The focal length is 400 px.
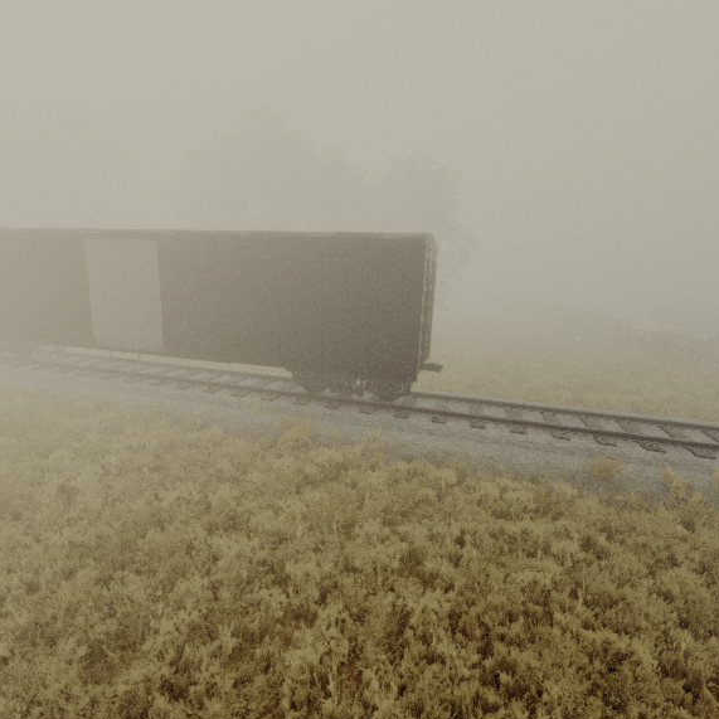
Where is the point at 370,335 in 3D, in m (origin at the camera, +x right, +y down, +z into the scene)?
(0.31, -0.64, 10.78)

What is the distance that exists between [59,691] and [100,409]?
9.55m

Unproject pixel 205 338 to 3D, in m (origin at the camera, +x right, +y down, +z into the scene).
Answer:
(-4.62, -0.65, 12.18)

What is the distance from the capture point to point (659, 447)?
9781 mm

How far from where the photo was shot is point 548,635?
4.73 meters

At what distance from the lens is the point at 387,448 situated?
987cm

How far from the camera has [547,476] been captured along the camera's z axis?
29.0ft

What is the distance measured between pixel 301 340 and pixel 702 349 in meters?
23.8

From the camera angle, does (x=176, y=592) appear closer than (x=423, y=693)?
No

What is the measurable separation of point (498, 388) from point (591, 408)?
12.3 feet

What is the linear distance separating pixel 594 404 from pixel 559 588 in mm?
9413

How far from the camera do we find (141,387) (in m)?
13.3

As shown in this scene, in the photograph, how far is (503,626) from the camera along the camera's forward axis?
5.27m

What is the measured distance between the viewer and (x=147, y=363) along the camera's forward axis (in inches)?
622

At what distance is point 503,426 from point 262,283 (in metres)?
7.74

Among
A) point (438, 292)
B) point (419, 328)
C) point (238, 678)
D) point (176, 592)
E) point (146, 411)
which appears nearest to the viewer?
point (238, 678)

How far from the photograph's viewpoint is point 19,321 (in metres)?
14.1

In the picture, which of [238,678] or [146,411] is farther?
[146,411]

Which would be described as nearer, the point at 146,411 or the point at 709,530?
the point at 709,530

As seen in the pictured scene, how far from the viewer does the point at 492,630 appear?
4899 mm

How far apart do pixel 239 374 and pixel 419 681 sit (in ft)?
38.9

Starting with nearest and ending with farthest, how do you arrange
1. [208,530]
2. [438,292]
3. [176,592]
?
1. [176,592]
2. [208,530]
3. [438,292]
